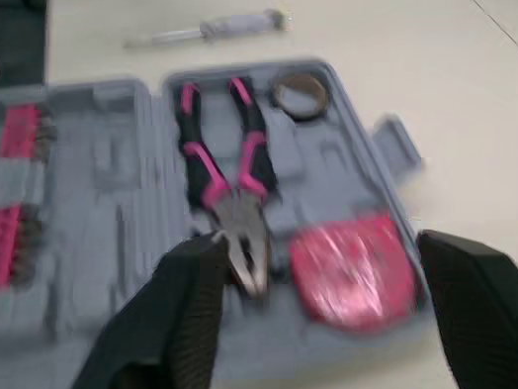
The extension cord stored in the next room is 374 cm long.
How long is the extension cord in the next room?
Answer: 374 cm
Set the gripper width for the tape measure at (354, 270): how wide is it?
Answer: 0.057 m
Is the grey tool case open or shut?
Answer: It is open
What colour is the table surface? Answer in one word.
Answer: Cream
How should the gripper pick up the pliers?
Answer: Grasp them by a padded handle
